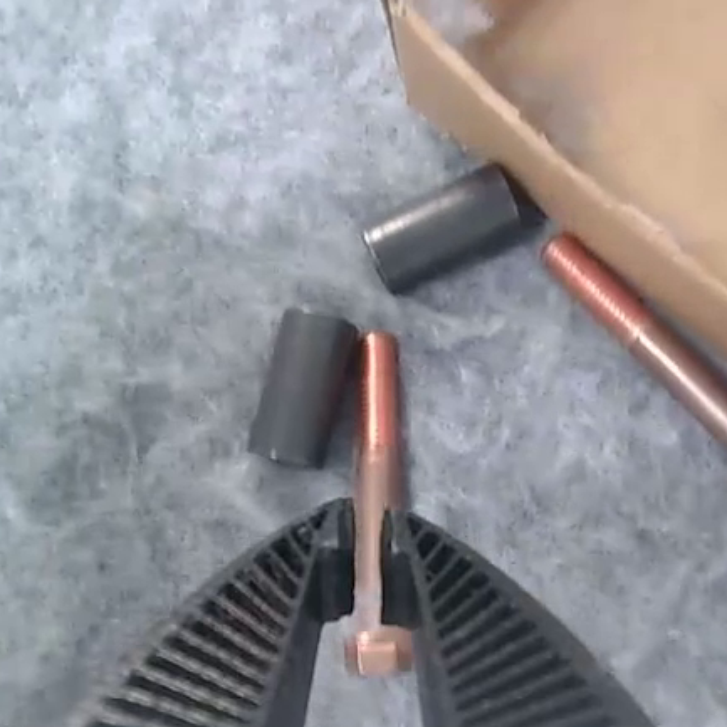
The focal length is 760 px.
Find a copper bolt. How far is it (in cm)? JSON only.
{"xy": [376, 422], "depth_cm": 17.8}
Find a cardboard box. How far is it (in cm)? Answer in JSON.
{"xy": [632, 219], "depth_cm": 15.0}
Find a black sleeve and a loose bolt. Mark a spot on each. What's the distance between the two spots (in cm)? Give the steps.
Black sleeve: pixel (303, 387), depth ≈ 17.8 cm
Loose bolt: pixel (679, 373), depth ≈ 16.6 cm
Gap across the image ≈ 8.4 cm
Depth gap = 17.8 − 16.6 = 1.2 cm
Straight-line distance = √(gap across the image² + depth gap²) = √(8.4² + 1.2²) = 8.5 cm
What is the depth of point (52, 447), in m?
0.20
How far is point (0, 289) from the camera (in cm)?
20.6
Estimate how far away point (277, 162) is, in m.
0.20
